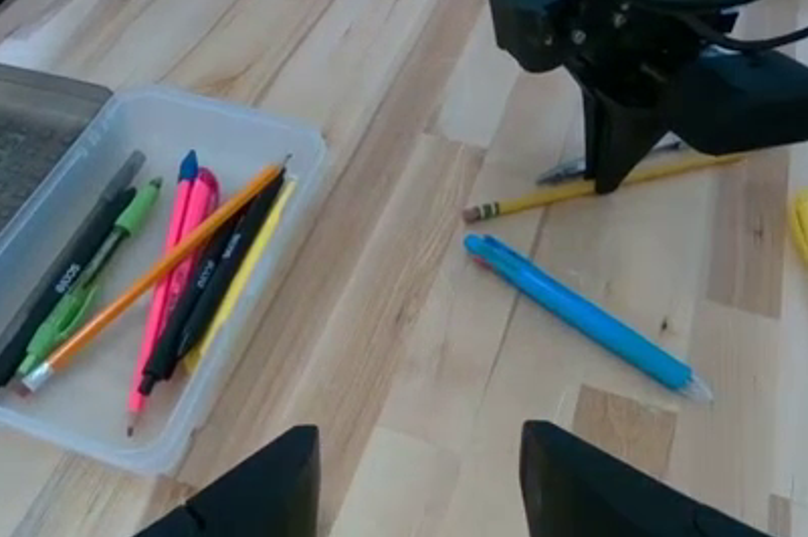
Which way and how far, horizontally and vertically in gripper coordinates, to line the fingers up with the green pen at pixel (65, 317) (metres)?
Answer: 0.164 m left / 0.047 m down.
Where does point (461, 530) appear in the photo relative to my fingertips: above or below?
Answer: Below.
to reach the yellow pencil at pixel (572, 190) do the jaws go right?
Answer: Yes.
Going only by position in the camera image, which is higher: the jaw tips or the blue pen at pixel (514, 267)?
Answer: The blue pen at pixel (514, 267).
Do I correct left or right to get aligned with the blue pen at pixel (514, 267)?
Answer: Right.
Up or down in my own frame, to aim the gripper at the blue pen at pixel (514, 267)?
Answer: Down.
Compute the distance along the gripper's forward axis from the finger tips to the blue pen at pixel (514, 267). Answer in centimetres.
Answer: 24.5 cm.
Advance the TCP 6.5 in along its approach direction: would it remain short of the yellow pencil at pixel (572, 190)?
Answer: Yes.
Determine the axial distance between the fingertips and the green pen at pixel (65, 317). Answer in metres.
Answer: 0.222 m.
